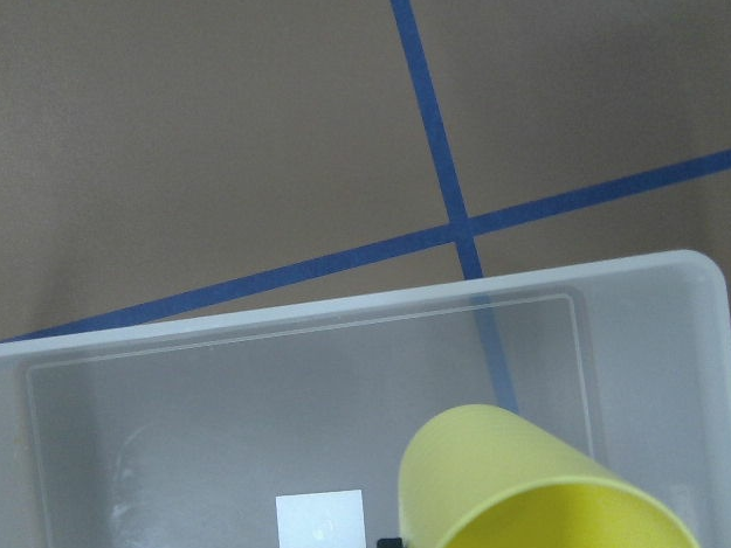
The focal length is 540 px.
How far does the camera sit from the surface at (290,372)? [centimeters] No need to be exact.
roughly 28 centimeters
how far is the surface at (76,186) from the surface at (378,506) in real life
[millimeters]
roughly 230 millimeters
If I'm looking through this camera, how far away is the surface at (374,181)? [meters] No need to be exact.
roughly 0.29 meters
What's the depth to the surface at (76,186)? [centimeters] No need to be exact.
roughly 29 centimeters
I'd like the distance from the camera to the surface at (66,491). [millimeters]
roughly 284 millimeters
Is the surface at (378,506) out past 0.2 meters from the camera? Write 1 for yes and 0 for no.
1
